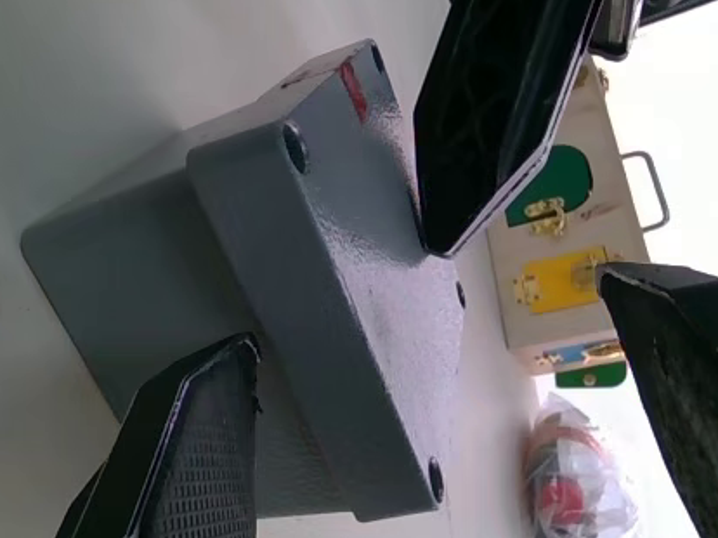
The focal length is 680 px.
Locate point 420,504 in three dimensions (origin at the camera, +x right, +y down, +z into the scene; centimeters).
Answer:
(1.0, 3.8, 11.1)

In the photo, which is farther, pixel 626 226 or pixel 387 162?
pixel 626 226

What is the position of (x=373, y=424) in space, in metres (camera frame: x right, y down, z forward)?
(0.002, 0.024, 0.106)

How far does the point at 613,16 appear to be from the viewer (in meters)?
0.17

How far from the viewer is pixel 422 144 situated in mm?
142

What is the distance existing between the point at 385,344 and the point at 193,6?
0.14 meters

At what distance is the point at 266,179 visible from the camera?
0.321 ft

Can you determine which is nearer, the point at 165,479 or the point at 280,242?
the point at 165,479

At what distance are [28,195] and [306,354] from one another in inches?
2.32

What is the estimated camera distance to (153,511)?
0.06 m

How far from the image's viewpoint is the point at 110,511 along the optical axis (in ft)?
0.21

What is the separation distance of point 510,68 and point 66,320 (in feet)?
0.31

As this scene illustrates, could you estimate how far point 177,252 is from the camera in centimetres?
10.7

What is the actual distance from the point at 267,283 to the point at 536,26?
77 millimetres

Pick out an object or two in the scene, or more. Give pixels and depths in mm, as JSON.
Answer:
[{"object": "box", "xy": [130, 287], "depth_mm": 112}]

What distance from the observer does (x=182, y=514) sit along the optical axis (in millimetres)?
69

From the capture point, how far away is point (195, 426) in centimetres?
7.6

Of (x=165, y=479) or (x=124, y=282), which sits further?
(x=124, y=282)
